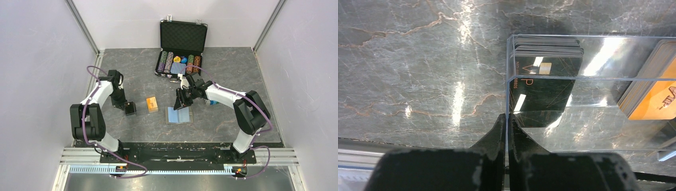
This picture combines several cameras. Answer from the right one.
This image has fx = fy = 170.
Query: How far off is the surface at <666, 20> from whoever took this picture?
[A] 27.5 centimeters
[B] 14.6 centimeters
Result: [B] 14.6 centimeters
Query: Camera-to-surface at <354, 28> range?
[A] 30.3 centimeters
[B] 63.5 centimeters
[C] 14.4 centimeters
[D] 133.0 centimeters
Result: [C] 14.4 centimeters
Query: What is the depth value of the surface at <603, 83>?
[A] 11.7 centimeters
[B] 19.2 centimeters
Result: [B] 19.2 centimeters
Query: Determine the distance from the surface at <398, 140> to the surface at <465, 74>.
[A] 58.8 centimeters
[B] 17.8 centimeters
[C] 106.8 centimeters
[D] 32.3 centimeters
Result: [B] 17.8 centimeters
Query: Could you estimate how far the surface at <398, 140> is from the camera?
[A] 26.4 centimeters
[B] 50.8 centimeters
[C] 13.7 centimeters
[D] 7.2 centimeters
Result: [A] 26.4 centimeters
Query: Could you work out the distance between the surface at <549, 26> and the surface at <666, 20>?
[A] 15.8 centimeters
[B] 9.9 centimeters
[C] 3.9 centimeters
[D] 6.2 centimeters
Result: [B] 9.9 centimeters
